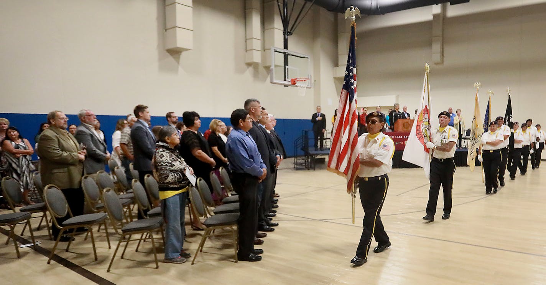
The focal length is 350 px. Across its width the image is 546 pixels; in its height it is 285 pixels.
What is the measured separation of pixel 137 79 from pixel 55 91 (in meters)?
2.20

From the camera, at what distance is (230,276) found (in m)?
3.36

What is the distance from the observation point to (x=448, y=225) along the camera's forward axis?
506cm

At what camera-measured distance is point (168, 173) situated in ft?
11.7

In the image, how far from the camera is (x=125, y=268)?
358 cm

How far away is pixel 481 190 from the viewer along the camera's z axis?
7.79 m

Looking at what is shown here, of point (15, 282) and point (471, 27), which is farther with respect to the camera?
point (471, 27)

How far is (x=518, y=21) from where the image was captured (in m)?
14.0

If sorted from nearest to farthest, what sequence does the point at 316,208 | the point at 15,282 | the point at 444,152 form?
the point at 15,282
the point at 444,152
the point at 316,208

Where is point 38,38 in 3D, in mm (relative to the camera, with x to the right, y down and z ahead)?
(-5536, -2445, 8305)

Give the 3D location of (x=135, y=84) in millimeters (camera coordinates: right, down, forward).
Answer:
(-3970, -1682, 10203)

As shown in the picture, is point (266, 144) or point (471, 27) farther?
point (471, 27)

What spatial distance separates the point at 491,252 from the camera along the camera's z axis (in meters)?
3.91

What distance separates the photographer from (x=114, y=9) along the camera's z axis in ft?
31.9

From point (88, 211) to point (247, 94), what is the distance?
8.94 metres

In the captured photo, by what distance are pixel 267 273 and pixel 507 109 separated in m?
10.1

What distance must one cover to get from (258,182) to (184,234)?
1200 millimetres

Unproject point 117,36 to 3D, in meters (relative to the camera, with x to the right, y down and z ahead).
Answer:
(-4.32, -2.93, 9.77)

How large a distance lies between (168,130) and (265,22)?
1159 cm

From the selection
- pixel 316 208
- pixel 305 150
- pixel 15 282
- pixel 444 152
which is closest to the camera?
pixel 15 282

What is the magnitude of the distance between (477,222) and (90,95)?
29.9 ft

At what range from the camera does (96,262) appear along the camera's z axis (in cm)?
374

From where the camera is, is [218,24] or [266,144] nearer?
[266,144]
